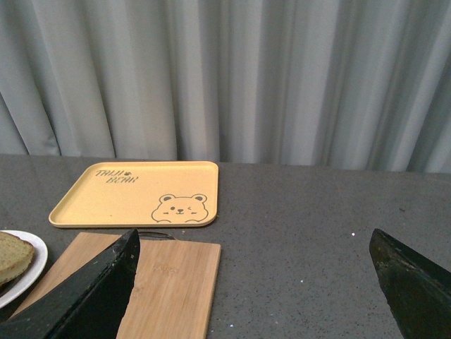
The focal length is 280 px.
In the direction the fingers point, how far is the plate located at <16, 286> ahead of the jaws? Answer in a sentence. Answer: The forward distance from the fingertips along the approach axis to the plate located at <16, 286> is 17.5 centimeters.
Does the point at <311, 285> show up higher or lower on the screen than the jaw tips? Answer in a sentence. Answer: The point at <311, 285> is lower in the shot.
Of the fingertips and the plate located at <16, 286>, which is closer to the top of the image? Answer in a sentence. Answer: The fingertips are nearer the top of the image than the plate located at <16, 286>.
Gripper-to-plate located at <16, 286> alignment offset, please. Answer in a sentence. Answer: The end effector points straight at the plate located at <16, 286> after shifting 29.5 centimeters left and 25.4 centimeters down.
